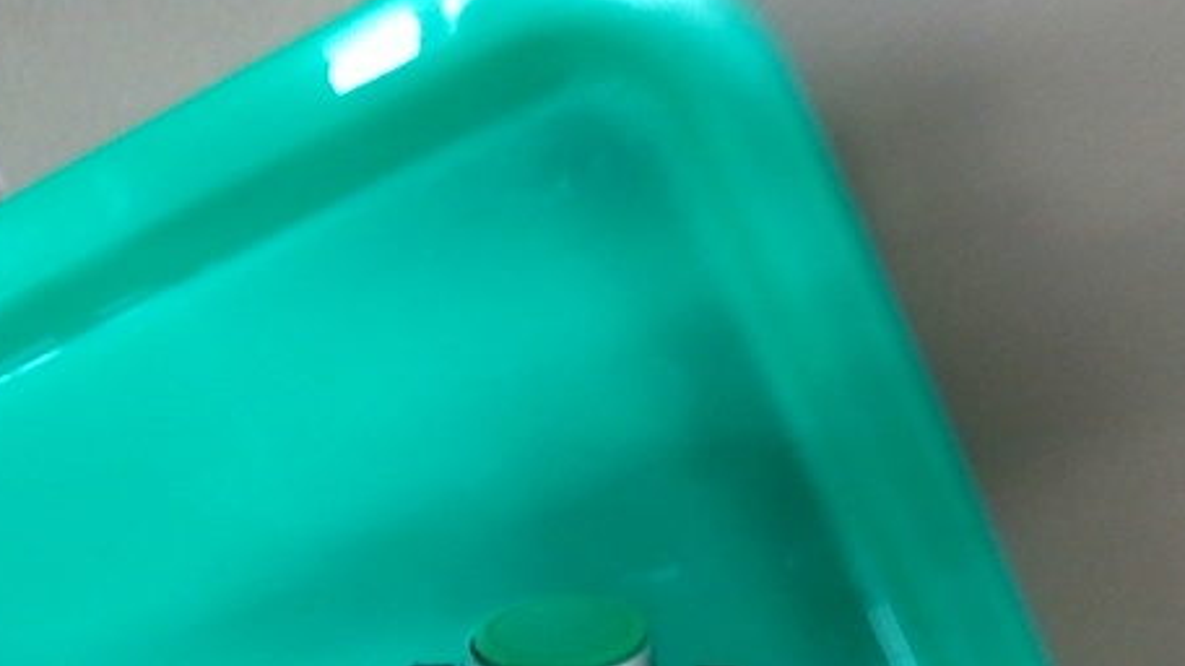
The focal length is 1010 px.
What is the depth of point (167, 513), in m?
0.212
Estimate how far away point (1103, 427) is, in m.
0.197
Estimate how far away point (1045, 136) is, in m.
0.181
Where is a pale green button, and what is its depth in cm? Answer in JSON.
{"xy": [549, 633], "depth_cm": 14.6}
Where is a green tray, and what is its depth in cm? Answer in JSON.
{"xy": [484, 305], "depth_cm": 19.5}
